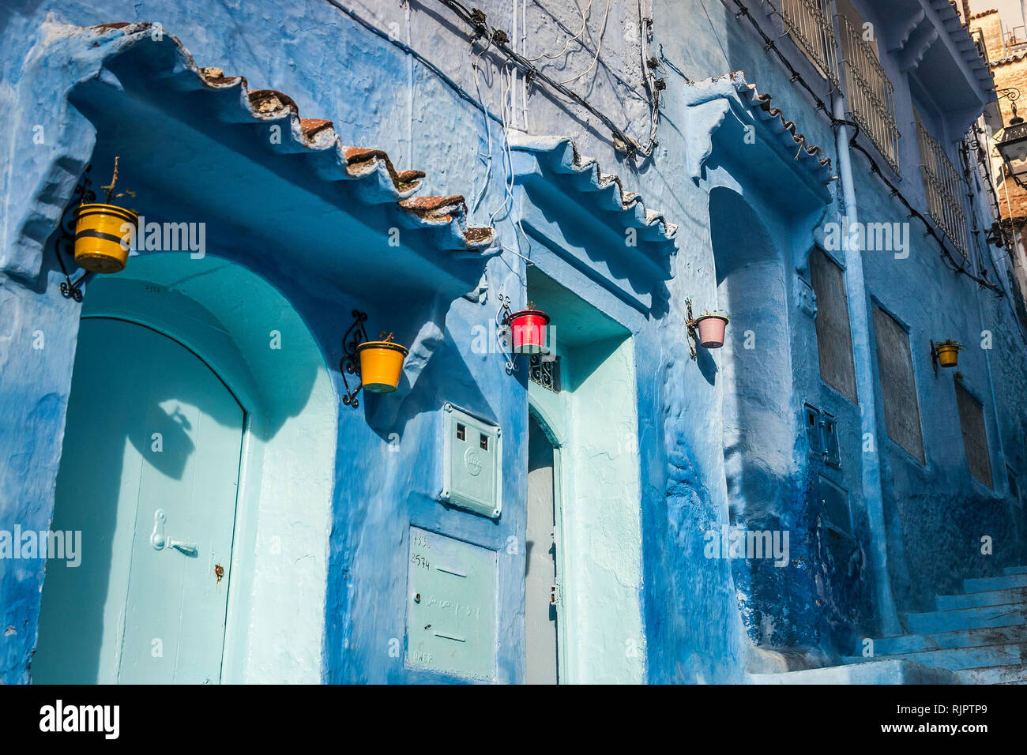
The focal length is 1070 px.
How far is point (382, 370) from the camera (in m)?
4.555
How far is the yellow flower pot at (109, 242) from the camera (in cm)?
347.7
